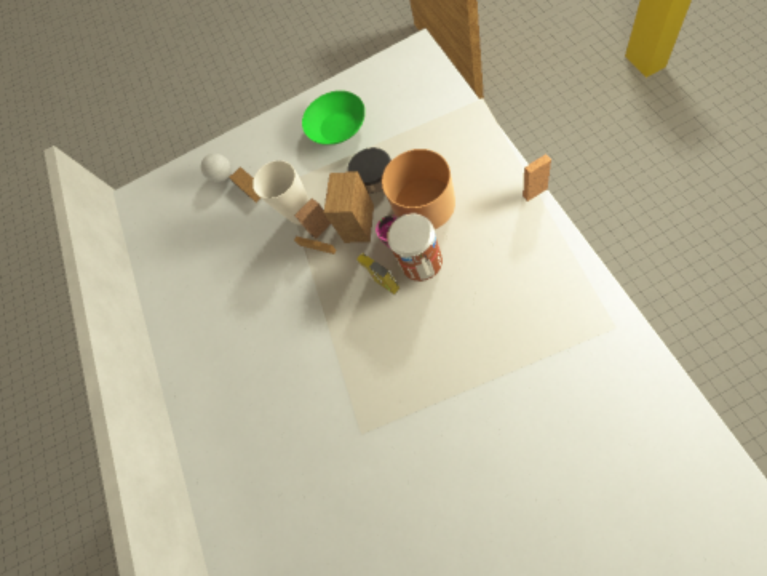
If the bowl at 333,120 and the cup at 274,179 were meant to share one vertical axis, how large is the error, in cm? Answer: approximately 20.7cm
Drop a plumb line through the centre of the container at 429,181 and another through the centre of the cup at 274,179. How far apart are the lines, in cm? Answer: approximately 24.0cm
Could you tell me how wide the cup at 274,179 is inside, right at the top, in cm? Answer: approximately 7.4cm
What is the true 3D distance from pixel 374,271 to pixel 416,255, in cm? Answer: approximately 7.8cm
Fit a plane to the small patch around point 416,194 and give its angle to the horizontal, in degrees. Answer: approximately 0°
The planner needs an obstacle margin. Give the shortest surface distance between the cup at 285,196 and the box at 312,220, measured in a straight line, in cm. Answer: approximately 0.9cm
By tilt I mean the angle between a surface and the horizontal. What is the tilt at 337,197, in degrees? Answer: approximately 0°
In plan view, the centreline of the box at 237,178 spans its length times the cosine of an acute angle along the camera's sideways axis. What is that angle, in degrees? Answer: approximately 45°
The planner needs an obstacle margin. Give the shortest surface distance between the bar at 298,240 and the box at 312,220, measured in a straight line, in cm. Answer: approximately 1.1cm
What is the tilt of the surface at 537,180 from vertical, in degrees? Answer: approximately 0°
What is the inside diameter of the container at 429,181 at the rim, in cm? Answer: approximately 11.3cm
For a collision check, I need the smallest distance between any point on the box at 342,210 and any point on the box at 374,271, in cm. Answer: approximately 5.8cm
